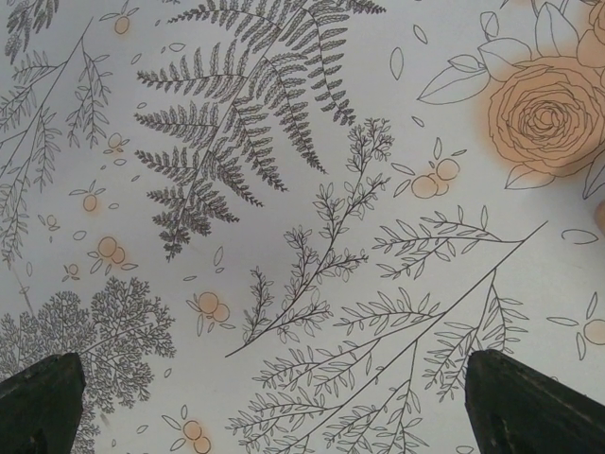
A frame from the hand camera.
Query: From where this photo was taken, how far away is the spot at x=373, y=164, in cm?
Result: 16.7
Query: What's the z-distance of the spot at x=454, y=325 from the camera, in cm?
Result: 16.2
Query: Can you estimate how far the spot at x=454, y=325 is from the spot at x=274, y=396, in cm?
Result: 8.0
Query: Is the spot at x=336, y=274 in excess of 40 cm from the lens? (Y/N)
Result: N.
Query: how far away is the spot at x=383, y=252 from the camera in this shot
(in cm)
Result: 16.7
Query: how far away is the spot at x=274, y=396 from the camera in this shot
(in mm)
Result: 178
